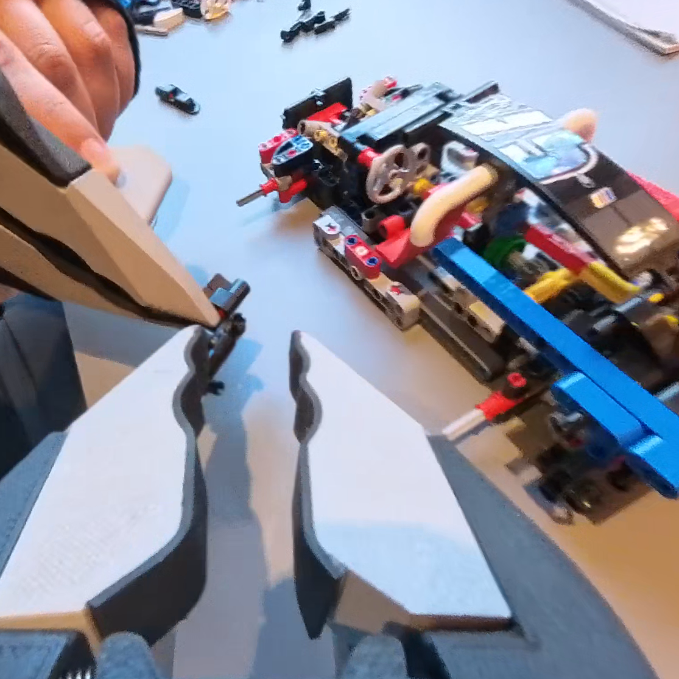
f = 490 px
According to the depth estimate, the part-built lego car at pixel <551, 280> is 20.0cm from the camera.
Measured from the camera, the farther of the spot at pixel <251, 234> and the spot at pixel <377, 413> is the spot at pixel <251, 234>.
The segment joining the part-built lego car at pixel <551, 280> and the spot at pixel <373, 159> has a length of 8.2cm.
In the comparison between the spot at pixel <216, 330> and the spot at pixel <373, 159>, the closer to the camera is the spot at pixel <216, 330>.
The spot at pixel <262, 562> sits 17.0cm from the camera.
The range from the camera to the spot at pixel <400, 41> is 36.4cm.
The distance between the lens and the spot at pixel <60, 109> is 15.4cm.
